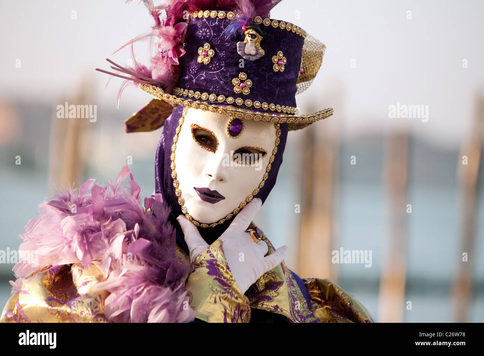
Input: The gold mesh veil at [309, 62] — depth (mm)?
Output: Roughly 1358 millimetres.
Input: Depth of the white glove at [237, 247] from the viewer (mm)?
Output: Roughly 1184 millimetres.
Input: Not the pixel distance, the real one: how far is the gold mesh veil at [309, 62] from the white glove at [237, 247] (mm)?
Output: Roughly 413 millimetres.
